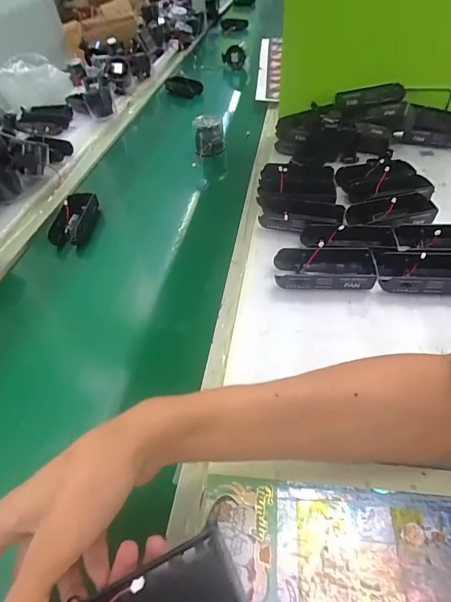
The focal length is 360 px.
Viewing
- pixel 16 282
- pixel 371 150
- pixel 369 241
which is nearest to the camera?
pixel 369 241

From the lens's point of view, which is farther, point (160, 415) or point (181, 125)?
point (181, 125)

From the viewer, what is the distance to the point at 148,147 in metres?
1.069

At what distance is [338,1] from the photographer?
42.3 centimetres

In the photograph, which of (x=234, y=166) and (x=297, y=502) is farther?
(x=234, y=166)

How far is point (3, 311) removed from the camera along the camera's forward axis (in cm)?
112.7

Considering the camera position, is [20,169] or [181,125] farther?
[181,125]

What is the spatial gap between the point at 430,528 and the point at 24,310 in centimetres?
122.9

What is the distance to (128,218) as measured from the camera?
1.287 m

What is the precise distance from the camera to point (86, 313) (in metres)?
1.326

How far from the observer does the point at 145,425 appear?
213 mm

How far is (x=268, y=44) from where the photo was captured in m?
0.984

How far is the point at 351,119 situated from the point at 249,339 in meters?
0.414

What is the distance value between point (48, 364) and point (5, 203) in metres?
0.824

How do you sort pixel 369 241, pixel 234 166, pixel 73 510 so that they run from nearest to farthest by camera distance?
1. pixel 73 510
2. pixel 369 241
3. pixel 234 166

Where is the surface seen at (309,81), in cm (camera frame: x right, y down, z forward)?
(16.7, -43.6, 71.2)

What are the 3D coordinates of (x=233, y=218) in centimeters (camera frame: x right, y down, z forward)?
(1.9, -19.8, 85.9)

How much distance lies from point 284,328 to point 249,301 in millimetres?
61

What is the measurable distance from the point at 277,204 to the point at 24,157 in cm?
42.3

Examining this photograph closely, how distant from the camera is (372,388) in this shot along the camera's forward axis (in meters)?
0.242

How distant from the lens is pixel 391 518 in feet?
0.833

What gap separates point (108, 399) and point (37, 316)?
0.386 meters

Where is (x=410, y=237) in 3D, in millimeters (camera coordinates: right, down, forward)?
(227, -77, 438)
